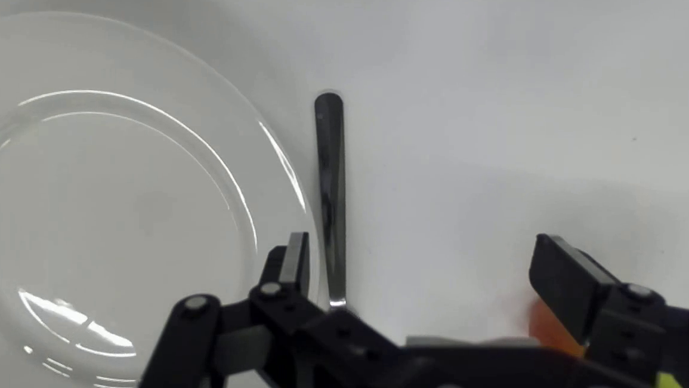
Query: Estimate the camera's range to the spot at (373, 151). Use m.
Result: 0.228 m
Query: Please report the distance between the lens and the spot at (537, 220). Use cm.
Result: 23.1 cm
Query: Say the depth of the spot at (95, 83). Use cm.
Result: 21.9 cm
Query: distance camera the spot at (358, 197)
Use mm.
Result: 234 mm
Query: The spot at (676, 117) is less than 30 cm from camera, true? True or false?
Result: True
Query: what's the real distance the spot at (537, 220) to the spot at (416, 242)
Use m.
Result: 0.068 m
